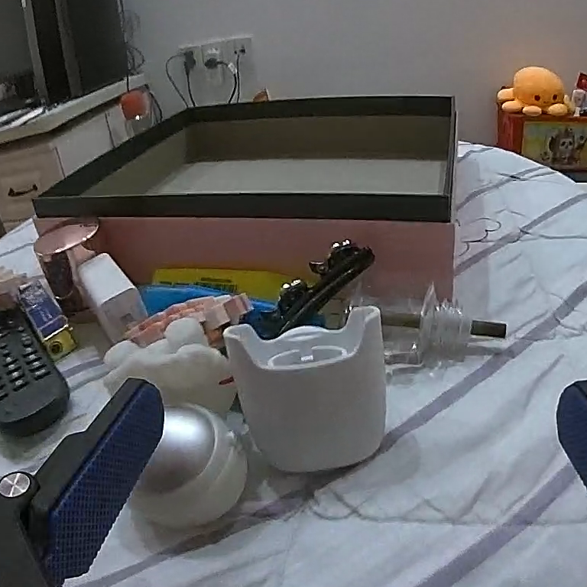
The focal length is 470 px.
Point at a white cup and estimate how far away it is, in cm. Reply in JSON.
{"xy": [317, 397], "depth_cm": 14.1}
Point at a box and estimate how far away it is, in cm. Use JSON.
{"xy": [244, 228], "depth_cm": 23.5}
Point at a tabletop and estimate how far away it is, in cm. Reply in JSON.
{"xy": [443, 530], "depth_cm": 12.6}
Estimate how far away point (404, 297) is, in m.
0.224
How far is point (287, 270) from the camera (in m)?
0.242
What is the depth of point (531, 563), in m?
0.109
